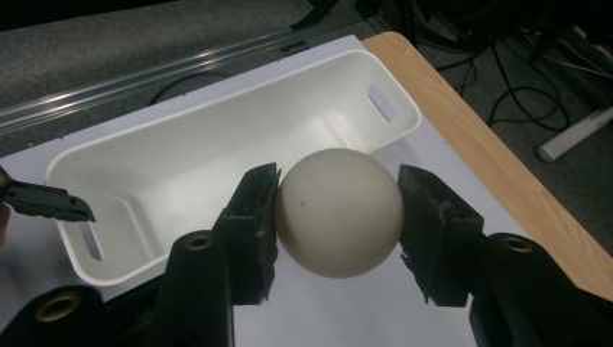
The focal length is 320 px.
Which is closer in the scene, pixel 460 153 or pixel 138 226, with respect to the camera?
pixel 138 226

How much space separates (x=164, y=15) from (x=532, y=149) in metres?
1.60

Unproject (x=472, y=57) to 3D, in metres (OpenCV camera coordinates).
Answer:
(0.759, -0.531, 1.429)

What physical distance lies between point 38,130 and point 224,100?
1.14 meters

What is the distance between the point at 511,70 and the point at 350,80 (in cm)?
147.9

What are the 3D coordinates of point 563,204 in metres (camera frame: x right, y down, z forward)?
(0.958, 0.117, 1.162)

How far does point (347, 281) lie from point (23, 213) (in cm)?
24.8

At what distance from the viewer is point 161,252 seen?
0.915 feet

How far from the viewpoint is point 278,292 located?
284mm

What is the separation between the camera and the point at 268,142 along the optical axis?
344 millimetres

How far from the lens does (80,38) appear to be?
1.19 m

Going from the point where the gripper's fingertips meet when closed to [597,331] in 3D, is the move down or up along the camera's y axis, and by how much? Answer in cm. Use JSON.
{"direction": "down", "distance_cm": 1.7}

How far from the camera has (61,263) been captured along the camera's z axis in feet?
0.87

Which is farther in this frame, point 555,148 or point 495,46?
point 495,46

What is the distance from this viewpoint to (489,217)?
0.36m

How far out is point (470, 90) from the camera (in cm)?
134.3

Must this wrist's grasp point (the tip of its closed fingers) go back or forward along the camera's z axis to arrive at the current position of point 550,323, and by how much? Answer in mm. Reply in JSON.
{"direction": "back", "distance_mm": 65}

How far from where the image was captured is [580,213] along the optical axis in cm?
115.6

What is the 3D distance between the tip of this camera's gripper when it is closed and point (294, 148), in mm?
242

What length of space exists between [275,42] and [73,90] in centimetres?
76.0

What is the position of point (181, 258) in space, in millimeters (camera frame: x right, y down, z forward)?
(-25, 17, 64)

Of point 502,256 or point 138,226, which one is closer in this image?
point 502,256

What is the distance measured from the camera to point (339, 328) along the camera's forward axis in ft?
0.92

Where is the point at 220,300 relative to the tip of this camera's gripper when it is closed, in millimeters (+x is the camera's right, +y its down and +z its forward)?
(-23, 15, -59)

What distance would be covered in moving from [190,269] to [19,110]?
4.406ft

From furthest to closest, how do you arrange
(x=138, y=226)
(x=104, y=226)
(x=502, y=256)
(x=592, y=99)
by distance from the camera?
1. (x=592, y=99)
2. (x=138, y=226)
3. (x=104, y=226)
4. (x=502, y=256)

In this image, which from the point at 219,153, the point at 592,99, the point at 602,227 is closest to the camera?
the point at 219,153
